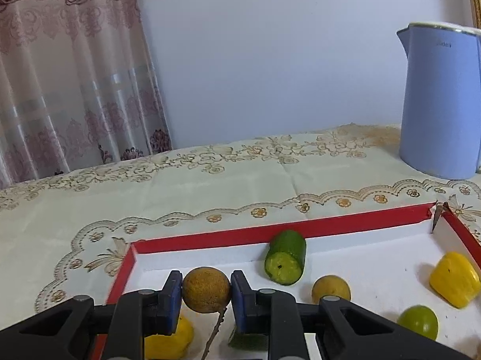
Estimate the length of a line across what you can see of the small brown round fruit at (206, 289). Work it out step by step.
Actual span ≈ 2.2 cm
Edge pixels: (206, 266), (206, 312)
Span in pixels = 312 - 266 = 46 px
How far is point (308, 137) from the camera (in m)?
0.54
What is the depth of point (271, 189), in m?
0.39
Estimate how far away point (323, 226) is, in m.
0.25
